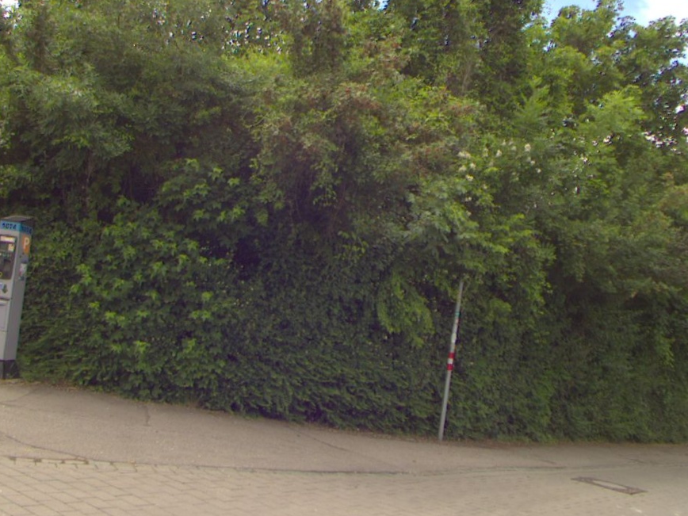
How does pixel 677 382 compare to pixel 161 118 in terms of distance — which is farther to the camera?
pixel 677 382

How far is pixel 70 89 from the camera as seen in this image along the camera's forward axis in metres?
8.03

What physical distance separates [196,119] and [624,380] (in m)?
12.7

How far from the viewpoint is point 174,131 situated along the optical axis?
934 centimetres

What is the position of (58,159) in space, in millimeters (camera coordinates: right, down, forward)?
(-3510, -1159, 9415)

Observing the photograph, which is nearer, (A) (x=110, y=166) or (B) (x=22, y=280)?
(B) (x=22, y=280)

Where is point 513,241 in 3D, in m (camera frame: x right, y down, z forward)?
(2.51, -0.23, 11.88)

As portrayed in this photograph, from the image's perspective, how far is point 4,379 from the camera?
345 inches

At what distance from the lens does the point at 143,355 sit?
29.9 ft

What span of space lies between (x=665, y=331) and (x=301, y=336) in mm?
12015

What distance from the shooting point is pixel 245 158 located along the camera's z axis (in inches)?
384

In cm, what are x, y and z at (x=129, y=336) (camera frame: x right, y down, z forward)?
(-261, 92, 934)

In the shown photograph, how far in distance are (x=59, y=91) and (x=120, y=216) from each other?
10.8ft

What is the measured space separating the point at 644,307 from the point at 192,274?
46.6 feet

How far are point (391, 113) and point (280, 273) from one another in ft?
8.28

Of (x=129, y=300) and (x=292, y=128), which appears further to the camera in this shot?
(x=129, y=300)

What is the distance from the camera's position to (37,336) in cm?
976

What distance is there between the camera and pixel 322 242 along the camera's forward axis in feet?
32.8

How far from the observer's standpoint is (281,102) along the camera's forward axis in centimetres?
984

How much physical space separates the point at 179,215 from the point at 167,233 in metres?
0.41

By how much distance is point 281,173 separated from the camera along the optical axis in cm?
883

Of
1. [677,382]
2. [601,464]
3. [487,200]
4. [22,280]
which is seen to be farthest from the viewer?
[677,382]

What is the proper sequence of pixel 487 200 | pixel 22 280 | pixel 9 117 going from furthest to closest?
1. pixel 487 200
2. pixel 9 117
3. pixel 22 280
